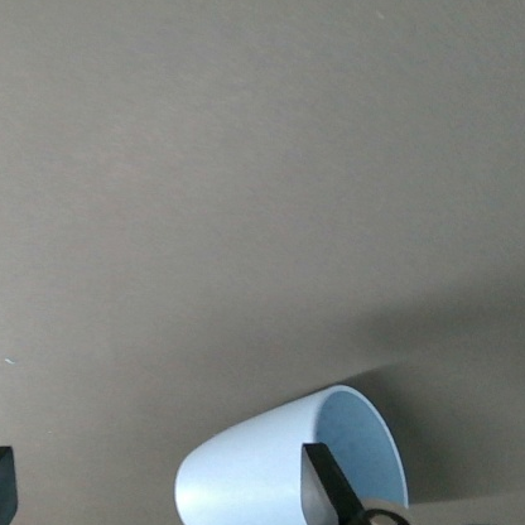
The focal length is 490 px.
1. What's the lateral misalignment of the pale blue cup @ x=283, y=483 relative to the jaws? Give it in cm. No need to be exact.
right 5 cm
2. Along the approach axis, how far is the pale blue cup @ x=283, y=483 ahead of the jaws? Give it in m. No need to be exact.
approx. 0.04 m
